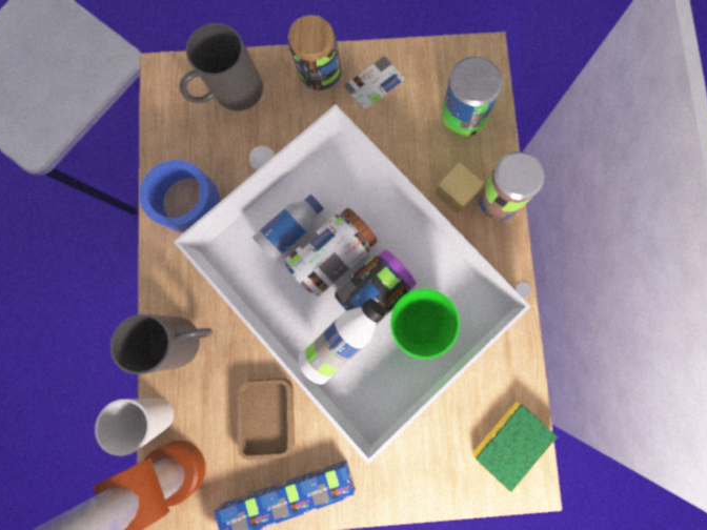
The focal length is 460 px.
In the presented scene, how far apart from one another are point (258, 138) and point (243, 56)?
0.13 meters

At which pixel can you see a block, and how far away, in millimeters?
(458, 187), 669 millimeters

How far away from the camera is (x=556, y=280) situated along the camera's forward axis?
111.4 centimetres

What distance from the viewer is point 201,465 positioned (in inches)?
26.41

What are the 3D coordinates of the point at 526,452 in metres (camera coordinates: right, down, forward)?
(0.242, 0.262, 0.622)

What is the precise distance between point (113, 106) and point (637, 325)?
187.9cm

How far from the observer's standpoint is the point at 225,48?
72.8cm

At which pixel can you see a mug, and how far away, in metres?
[219, 57], 0.742 metres

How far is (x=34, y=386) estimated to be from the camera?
1683 mm

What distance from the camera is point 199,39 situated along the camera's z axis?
27.07 inches

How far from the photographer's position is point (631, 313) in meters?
0.77

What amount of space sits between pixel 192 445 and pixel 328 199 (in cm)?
41.2

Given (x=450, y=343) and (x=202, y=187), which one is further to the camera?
(x=202, y=187)

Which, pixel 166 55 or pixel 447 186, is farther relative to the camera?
pixel 166 55

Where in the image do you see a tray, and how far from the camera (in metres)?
(265, 419), 0.687 metres

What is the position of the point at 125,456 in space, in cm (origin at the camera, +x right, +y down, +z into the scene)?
(-75.8, 64.4, 162.3)

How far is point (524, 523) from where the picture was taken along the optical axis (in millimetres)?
1482

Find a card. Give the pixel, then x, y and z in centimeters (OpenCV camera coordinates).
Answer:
[374,82], at (3.5, -29.9, 75.4)

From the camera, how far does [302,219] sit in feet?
2.23

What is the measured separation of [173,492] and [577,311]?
850 mm
